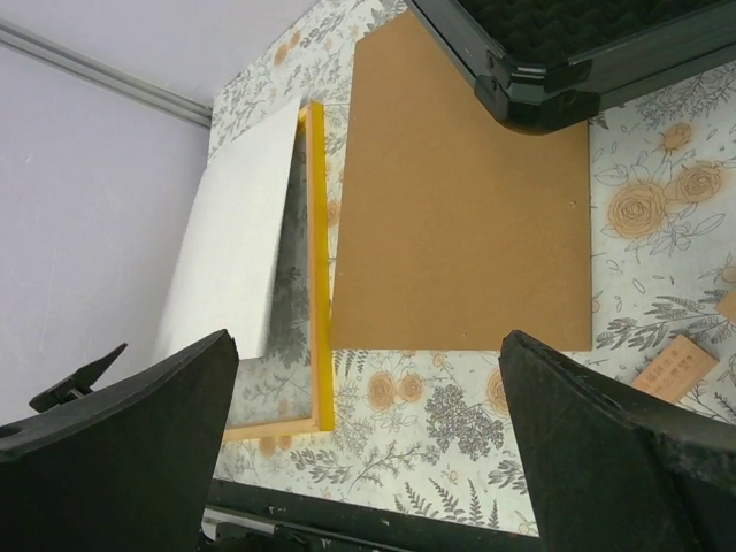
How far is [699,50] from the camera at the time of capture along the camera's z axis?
25.0cm

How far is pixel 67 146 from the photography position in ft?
2.752

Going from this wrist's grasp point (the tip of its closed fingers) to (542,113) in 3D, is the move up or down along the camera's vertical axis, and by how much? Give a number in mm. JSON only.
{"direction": "up", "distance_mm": 102}

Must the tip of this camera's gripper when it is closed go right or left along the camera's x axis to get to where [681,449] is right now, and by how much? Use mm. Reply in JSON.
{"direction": "right", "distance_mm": 41}

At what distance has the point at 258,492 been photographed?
63.9cm

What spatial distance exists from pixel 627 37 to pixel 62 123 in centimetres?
89.4

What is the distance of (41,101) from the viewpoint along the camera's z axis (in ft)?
2.706

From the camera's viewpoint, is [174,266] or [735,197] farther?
[174,266]

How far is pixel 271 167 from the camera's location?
0.688 m

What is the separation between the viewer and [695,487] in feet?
0.196

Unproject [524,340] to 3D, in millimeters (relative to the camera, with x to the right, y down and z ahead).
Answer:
(41, 17, 130)

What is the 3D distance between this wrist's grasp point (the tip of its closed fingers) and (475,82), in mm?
198

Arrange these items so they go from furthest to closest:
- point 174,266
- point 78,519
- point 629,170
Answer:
point 174,266
point 629,170
point 78,519

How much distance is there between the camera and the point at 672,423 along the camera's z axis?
0.078 m

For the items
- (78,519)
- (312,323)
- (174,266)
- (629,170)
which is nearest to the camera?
(78,519)

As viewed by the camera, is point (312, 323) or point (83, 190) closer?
point (312, 323)

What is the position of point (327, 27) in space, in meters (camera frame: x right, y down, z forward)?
(-0.060, -0.365, 0.730)

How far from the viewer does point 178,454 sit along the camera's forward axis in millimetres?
105

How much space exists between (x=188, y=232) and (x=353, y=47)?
40.8 cm

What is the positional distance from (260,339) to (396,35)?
396 millimetres

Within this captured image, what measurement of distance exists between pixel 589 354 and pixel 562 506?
293mm

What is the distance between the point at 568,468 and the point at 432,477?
37.7 centimetres

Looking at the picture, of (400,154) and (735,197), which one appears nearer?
(735,197)

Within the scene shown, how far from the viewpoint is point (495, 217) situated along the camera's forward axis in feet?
1.468

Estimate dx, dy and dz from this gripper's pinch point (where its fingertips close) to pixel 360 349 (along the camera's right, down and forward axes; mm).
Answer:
(-8, 60, 394)

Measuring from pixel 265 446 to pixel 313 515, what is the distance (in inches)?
4.68

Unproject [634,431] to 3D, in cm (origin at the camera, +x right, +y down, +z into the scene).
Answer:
(4.0, 2.4, 7.4)
